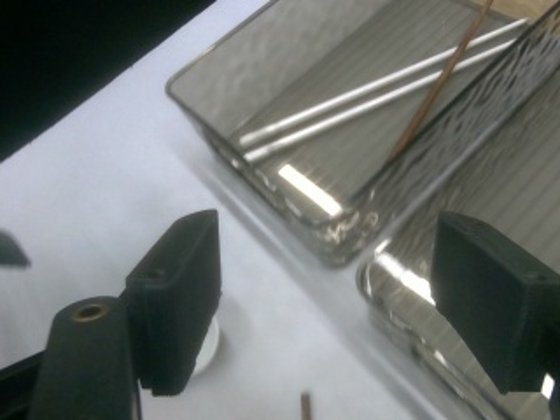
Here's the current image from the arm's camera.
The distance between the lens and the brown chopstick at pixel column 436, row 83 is 11.3 inches.
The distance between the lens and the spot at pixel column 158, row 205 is 12.1 inches.
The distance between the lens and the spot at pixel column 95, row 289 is 11.3 inches.
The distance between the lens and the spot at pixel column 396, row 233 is 6.6 inches.
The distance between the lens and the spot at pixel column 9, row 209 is 13.6 inches.
